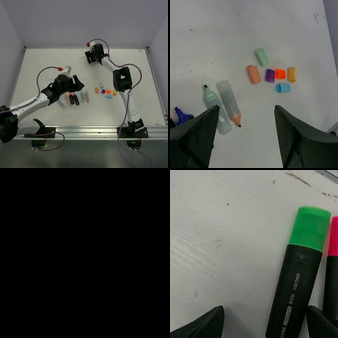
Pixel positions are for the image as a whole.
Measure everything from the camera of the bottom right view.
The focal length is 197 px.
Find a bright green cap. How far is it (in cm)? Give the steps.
Pixel: (308, 228)
Endpoints: (305, 246), (315, 207)
Span in the image = sqrt((315 - 305)^2 + (246 - 207)^2) = 40 px
Real span: about 3.1 cm
Depth = focal length * real span / span in the image = 197 * 3.1 / 40 = 15.3 cm
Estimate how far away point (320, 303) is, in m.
0.16
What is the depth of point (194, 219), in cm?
15.8
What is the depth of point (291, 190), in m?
0.16
